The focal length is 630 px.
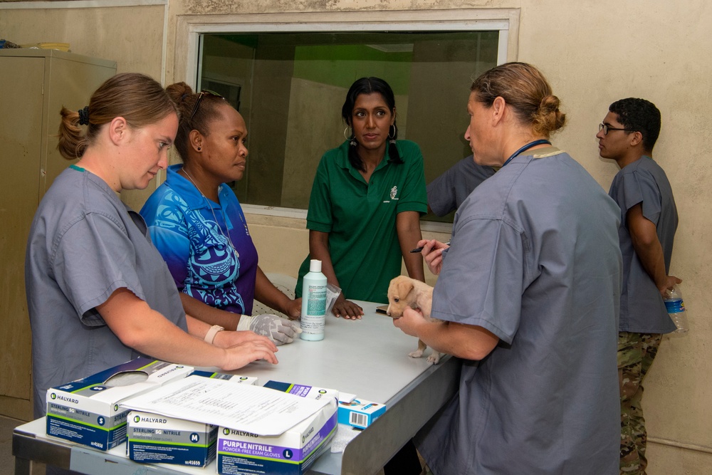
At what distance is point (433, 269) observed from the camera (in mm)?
2094

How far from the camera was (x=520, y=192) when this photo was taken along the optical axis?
153 centimetres

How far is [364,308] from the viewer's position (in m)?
2.62

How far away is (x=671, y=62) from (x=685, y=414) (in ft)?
6.20

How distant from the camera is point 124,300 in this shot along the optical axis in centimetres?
145

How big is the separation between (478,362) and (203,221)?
97 centimetres

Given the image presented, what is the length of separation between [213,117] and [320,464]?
139cm

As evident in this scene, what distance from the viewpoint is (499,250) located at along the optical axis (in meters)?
1.50

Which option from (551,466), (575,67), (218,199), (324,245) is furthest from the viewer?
(575,67)

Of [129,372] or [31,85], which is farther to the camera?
[31,85]

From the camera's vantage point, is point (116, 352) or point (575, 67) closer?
point (116, 352)

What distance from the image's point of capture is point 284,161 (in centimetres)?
429

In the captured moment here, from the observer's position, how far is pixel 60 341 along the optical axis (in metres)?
1.51

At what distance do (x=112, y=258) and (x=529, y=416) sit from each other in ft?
3.56

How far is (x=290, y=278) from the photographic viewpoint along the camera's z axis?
3.42 m

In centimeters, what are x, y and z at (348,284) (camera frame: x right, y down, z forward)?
(-3, 22, 291)

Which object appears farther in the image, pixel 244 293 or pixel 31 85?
pixel 31 85

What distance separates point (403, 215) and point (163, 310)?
56.6 inches

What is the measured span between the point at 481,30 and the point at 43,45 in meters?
2.81

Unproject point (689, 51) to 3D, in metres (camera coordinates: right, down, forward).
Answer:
(1.73, -0.96, 3.27)

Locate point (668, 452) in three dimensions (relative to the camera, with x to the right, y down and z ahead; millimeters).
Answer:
(1727, 1187, 3486)

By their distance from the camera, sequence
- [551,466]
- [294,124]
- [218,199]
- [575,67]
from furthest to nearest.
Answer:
[294,124] → [575,67] → [218,199] → [551,466]

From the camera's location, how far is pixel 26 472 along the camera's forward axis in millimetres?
1271
